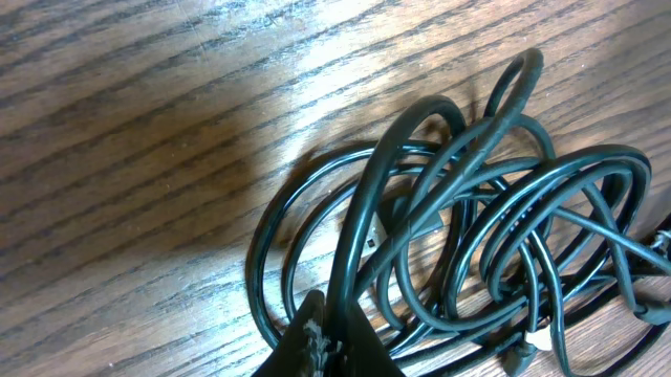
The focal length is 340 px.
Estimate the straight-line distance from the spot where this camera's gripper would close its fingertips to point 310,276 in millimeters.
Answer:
23

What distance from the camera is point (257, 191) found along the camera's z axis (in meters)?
0.10

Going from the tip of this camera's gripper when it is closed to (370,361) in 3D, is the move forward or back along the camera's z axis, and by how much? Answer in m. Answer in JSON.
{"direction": "back", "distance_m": 0.037}

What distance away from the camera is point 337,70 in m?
0.10

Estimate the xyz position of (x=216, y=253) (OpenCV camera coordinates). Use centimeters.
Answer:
(-3.7, 2.0, 10.4)

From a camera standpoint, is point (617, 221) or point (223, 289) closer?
point (223, 289)

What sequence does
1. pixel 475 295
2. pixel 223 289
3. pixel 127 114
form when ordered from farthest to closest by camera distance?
pixel 475 295 > pixel 223 289 > pixel 127 114

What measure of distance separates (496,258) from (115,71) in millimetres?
131

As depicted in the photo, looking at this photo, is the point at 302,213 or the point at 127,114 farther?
the point at 302,213

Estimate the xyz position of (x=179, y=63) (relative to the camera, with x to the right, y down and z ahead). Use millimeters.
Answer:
(-40, -33, 87)

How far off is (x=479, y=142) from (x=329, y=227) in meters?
0.05

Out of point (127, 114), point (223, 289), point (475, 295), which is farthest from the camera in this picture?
point (475, 295)

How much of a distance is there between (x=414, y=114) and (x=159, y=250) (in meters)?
0.08

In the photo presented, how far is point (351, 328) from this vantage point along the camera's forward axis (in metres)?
0.07

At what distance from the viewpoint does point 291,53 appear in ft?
0.31

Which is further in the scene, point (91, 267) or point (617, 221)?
point (617, 221)

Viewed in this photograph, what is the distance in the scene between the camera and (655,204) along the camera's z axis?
173 millimetres

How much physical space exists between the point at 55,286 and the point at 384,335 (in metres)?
0.11

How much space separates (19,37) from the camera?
0.249 feet

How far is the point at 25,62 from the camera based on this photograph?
0.254 ft

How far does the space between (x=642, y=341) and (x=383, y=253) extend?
8.61 inches

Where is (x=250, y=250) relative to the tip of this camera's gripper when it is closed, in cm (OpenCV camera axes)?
(-2.6, -1.4, 1.2)

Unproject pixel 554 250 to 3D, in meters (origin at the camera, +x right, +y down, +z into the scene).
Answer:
(0.099, 0.028, 0.154)

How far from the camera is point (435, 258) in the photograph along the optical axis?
0.434 feet

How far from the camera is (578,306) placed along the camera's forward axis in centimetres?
17.3

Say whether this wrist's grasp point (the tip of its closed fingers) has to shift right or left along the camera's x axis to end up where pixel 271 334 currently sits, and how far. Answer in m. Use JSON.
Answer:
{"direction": "left", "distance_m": 0.021}

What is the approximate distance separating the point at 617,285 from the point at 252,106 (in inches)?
7.73
